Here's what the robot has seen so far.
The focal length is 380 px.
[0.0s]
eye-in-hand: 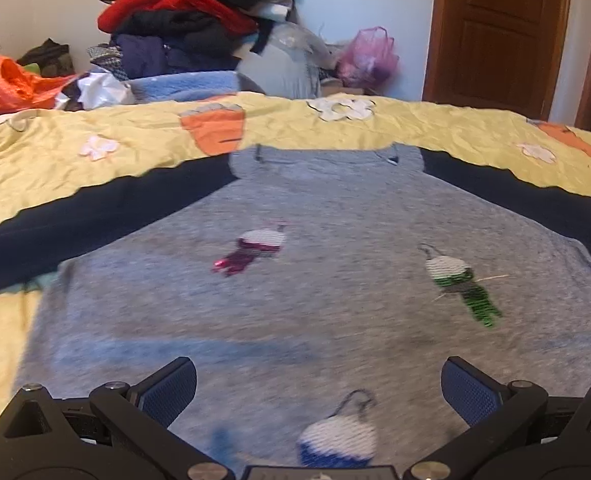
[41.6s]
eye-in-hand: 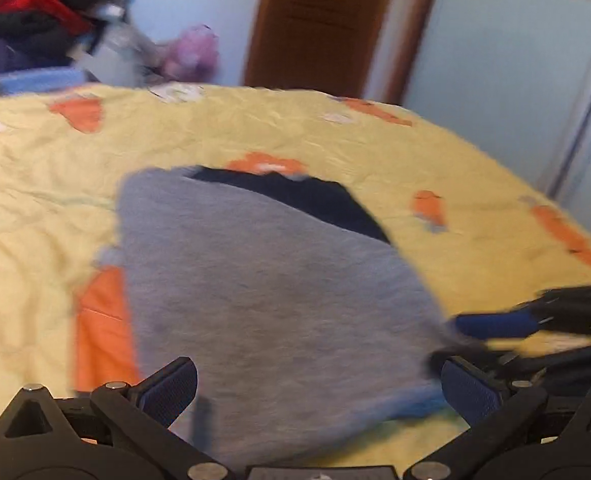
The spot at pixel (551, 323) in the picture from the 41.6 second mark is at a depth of 20 cm.
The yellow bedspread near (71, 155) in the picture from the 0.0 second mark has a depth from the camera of 42 cm.
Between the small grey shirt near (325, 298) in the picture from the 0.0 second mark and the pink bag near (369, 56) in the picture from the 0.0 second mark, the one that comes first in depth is the small grey shirt.
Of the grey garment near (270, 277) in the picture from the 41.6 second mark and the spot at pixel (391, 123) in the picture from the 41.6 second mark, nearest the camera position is the grey garment near (270, 277) in the picture from the 41.6 second mark.
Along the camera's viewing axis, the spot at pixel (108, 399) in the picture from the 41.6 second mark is 8 cm out.
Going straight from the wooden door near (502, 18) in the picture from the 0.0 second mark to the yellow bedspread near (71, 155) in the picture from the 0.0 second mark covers 234 cm.
